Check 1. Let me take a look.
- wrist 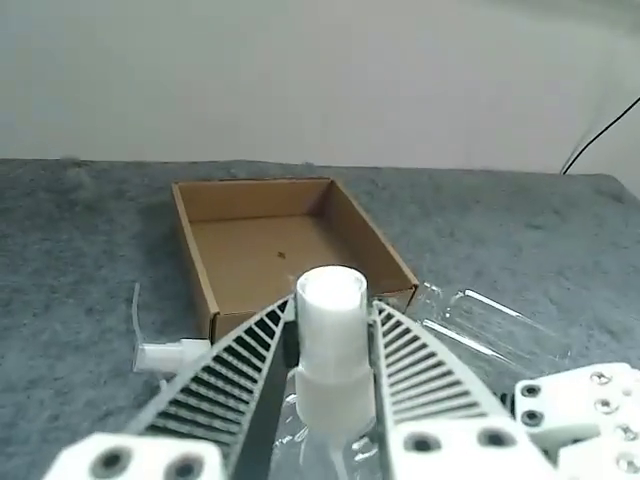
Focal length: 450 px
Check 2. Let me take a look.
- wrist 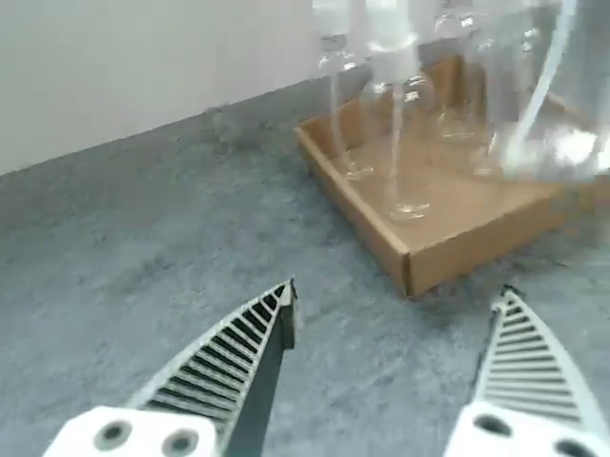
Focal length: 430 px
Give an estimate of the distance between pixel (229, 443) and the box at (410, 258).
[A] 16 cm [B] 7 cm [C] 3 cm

[A] 16 cm

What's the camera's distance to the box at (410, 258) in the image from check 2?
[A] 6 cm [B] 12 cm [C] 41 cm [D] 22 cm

[D] 22 cm

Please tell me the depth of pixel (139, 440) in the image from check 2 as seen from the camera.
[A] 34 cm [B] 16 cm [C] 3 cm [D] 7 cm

[D] 7 cm

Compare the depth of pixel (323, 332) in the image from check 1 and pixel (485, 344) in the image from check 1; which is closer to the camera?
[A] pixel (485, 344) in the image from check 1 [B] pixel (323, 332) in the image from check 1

[B] pixel (323, 332) in the image from check 1

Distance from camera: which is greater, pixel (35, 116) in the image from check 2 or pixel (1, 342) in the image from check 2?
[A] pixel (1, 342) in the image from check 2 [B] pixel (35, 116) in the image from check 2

[B] pixel (35, 116) in the image from check 2

